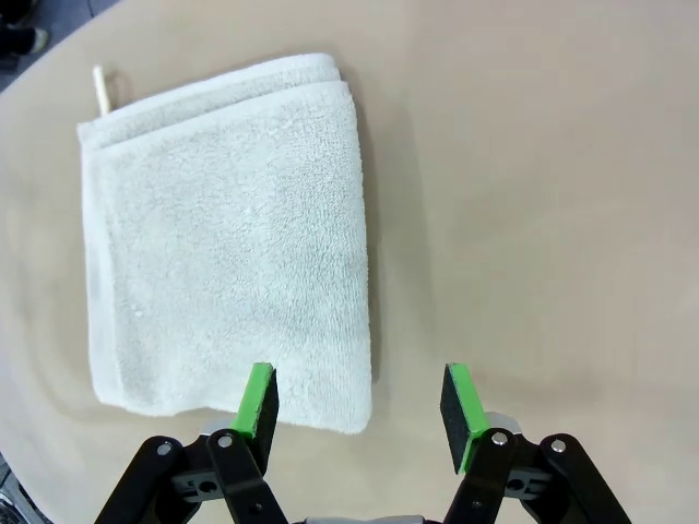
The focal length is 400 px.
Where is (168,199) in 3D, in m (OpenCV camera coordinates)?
(-0.104, -0.041, 0.208)

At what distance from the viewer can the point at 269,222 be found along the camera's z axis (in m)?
0.200

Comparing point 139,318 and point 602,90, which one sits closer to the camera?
point 602,90

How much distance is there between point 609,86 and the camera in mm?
149

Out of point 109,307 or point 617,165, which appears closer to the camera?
point 617,165

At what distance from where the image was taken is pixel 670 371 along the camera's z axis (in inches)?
7.13

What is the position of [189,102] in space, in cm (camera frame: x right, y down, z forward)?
(-8.9, -9.3, 19.3)

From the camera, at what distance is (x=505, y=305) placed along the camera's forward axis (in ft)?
0.633

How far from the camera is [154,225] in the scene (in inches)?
8.34

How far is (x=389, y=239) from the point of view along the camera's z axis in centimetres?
19.6

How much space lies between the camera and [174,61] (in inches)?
7.47

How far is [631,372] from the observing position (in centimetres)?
18.7

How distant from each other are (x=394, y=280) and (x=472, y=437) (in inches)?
4.37

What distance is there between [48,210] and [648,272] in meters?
0.402

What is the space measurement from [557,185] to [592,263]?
0.045m

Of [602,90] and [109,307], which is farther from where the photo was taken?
[109,307]

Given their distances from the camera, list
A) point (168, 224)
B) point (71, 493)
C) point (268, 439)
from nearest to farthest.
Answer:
point (268, 439)
point (168, 224)
point (71, 493)

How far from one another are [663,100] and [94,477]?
0.599 metres

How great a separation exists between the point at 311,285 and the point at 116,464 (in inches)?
12.42

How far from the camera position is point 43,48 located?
3.725 ft

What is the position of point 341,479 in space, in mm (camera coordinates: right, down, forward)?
(-7, 147, 252)

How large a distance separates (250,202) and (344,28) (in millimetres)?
101

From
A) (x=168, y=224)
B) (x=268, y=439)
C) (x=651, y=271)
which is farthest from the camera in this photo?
(x=168, y=224)
